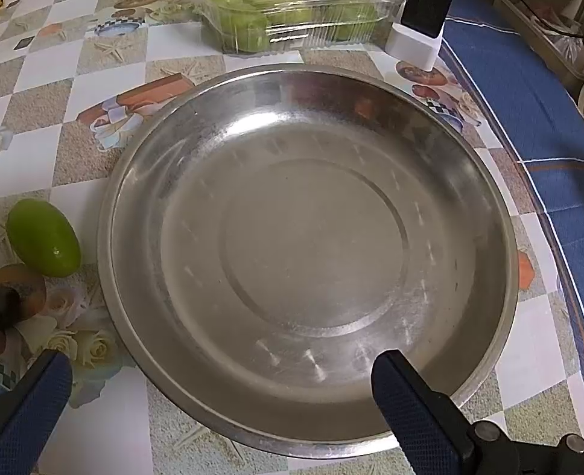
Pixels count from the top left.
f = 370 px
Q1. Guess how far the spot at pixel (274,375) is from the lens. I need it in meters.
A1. 0.177

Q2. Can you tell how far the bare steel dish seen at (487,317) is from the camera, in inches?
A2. 7.2

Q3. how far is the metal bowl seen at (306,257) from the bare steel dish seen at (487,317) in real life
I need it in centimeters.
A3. 11.0

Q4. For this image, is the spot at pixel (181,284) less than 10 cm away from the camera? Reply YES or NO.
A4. NO.

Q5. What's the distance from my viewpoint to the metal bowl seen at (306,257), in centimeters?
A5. 20.9

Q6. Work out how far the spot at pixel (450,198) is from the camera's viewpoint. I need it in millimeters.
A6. 230

